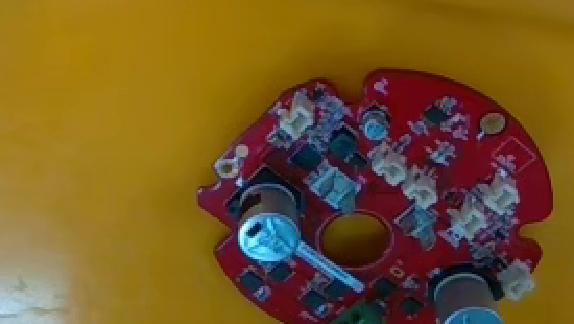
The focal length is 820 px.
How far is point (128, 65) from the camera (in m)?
0.219
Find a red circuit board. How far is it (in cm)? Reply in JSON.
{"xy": [458, 147], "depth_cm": 21.2}
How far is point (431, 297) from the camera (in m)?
0.235
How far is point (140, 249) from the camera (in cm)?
23.9
